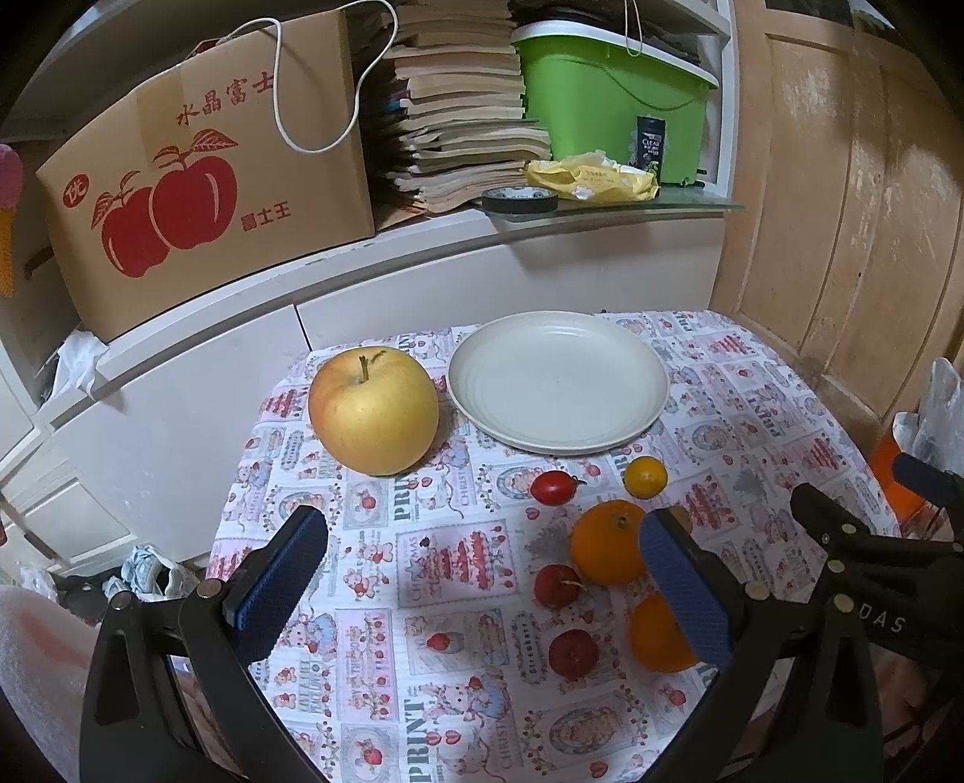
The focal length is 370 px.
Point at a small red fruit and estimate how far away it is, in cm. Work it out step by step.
Location: (553, 488)
Edge pixels: (535, 478), (572, 497)
Size in pixels = sqrt((572 - 535)^2 + (497 - 478)^2) = 42 px
Actual size: about 2.8 cm
Depth = focal length * actual size / size in pixels = 370 * 2.8 / 42 = 24.7 cm
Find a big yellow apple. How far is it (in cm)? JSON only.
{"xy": [373, 403], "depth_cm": 22.0}
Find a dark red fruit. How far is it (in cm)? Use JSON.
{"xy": [573, 653], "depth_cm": 15.6}
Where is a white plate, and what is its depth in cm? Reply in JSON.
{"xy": [564, 384], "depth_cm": 32.6}
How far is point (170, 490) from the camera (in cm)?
38.8
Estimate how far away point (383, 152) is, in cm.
42.2
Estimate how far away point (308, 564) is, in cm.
9.1
